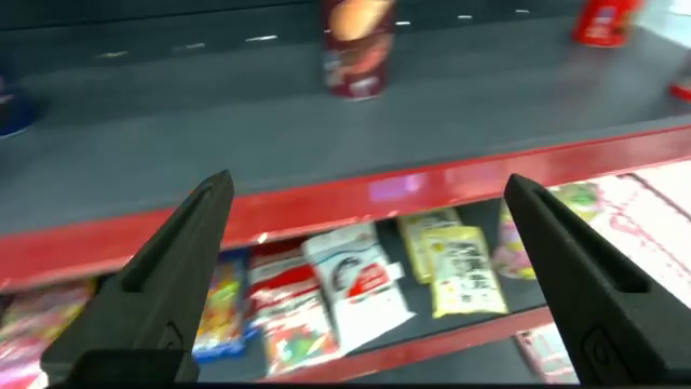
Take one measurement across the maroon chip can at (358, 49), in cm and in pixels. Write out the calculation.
Physical size ≈ 6.7 cm
Opposite edges: (325, 49), (390, 49)
Size in pixels = 390 - 325 = 65 px
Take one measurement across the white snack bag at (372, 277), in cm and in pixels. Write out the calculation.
Physical size ≈ 14.7 cm
Opposite edges: (328, 295), (399, 268)
Size in pixels = √((399 - 328)² + (295 - 268)²) = 76 px
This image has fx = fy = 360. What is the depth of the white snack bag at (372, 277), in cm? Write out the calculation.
Depth = focal length × physical size / size in pixels = 360 × 14.7 / 76 = 69.6 cm
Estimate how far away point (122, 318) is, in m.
0.07
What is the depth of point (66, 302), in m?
0.65
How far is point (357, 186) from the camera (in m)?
0.30
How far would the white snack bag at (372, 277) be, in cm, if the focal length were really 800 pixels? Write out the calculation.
Depth = focal length × physical size / size in pixels = 800 × 14.7 / 76 = 154.7 cm
